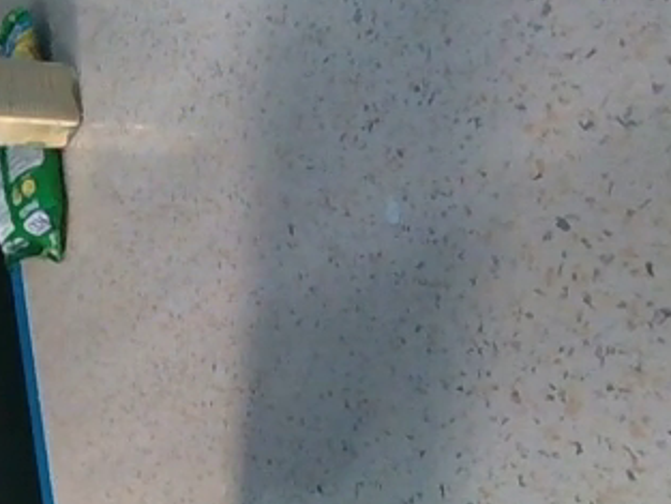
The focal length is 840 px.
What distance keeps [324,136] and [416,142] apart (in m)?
0.05

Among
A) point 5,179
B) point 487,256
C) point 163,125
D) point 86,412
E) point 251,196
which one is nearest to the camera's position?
point 487,256

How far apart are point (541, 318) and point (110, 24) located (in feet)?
1.16

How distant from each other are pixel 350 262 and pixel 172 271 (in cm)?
15.6

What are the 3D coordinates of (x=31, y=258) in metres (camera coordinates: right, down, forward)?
(-0.237, 0.005, 0.650)

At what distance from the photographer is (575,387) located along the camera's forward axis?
0.745 ft

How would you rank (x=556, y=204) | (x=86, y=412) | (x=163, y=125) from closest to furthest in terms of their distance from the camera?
1. (x=556, y=204)
2. (x=163, y=125)
3. (x=86, y=412)

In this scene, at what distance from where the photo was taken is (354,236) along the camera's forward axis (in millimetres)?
308

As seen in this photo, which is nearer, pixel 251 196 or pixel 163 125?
pixel 251 196

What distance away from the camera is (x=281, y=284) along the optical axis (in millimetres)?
350

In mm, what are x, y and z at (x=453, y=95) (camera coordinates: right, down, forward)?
(36, -47, 267)

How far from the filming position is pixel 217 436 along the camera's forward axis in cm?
39.8

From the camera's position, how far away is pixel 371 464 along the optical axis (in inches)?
11.86

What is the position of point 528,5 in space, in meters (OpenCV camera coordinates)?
(0.053, -0.067, 0.242)

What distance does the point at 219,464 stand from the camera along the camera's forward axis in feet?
1.31

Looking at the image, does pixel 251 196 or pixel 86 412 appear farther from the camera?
pixel 86 412

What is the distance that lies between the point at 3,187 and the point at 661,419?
527 mm

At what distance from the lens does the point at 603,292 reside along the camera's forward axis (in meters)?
0.22

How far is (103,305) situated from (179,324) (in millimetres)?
109

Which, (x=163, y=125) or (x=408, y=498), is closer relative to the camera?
(x=408, y=498)

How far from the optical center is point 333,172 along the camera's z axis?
1.045 ft

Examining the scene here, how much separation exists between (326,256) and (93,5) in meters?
0.28

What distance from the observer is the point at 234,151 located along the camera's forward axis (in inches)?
14.97
